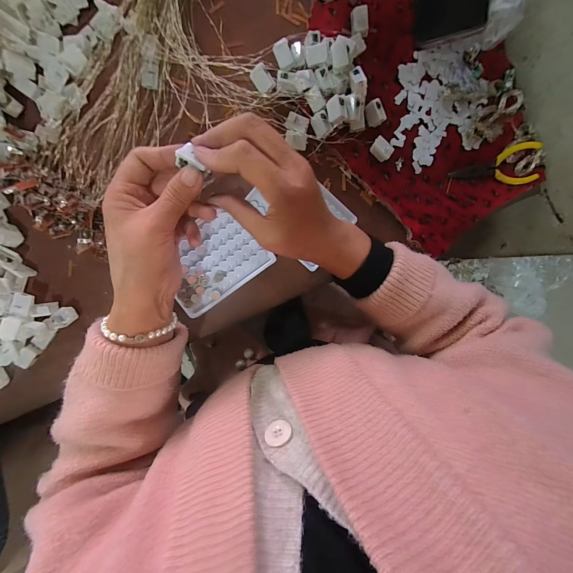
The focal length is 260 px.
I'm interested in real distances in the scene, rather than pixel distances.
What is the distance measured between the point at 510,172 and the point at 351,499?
44.3 centimetres

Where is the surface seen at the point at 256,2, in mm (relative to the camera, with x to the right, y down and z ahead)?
(-38, -363, 330)

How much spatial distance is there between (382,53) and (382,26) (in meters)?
0.033

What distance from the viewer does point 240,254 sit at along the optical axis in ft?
1.067

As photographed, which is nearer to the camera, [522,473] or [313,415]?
[522,473]

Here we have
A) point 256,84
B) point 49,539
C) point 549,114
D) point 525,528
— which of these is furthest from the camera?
point 549,114

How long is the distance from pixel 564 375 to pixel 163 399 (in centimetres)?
37.1

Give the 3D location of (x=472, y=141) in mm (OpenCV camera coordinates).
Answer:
(251, -195, 349)

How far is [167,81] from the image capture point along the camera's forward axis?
320 mm

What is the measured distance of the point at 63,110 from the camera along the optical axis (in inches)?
12.54

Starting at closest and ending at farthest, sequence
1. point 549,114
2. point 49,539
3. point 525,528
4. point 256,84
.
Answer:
point 525,528, point 49,539, point 256,84, point 549,114

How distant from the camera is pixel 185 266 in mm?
318

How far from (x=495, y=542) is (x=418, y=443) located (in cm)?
5.4

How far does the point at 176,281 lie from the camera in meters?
0.253

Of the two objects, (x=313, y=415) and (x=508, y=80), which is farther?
(x=508, y=80)

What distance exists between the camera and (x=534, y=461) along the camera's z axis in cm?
15.0

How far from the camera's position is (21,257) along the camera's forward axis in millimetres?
331

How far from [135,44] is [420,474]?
50.4cm

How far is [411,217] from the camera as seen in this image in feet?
1.149

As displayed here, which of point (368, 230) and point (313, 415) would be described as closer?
point (313, 415)

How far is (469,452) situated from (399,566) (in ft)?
0.261

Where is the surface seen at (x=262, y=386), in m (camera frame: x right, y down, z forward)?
(-0.026, 0.111, 0.286)

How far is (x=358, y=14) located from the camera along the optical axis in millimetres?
315
